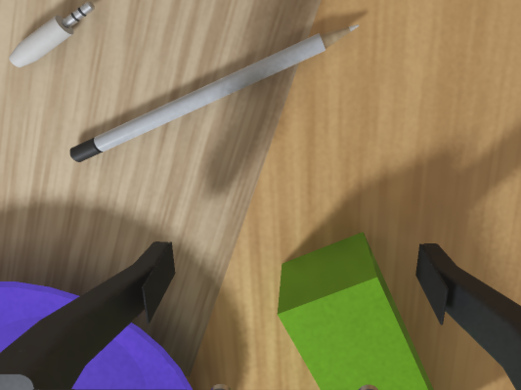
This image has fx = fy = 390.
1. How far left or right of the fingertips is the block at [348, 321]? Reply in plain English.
The sideways correction needed to align the end effector with the block at [348, 321] is 0.8 inches right.
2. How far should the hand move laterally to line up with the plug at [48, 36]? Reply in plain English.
The left-right offset of the plug at [48, 36] with respect to the end effector is 3.7 inches left.
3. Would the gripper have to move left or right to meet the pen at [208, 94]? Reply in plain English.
To bring the tool in line with the pen at [208, 94], nudge it left.
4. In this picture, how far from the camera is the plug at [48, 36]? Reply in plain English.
The plug at [48, 36] is at a depth of 5.9 inches.
